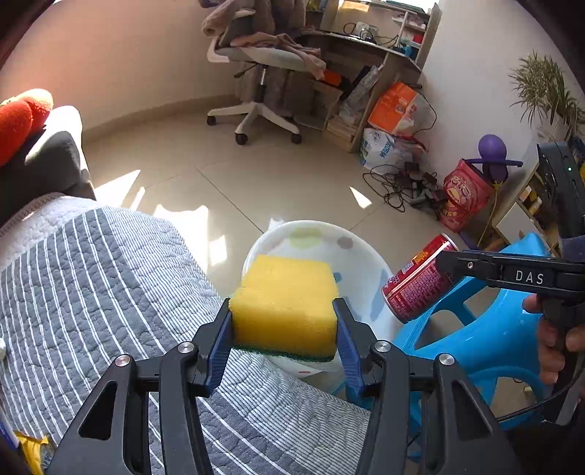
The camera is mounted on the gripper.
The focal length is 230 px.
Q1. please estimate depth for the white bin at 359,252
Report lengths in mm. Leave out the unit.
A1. 291

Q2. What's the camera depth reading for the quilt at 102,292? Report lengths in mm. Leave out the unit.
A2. 196

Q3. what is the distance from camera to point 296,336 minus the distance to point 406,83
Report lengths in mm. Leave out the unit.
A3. -821

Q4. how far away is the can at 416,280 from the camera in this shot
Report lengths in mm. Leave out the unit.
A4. 176

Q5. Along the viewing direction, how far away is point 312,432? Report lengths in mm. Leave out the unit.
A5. 160

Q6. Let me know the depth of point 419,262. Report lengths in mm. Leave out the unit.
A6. 180

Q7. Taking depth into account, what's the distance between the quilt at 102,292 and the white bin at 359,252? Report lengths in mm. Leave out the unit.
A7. 334

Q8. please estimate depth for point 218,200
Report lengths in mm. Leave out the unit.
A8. 713

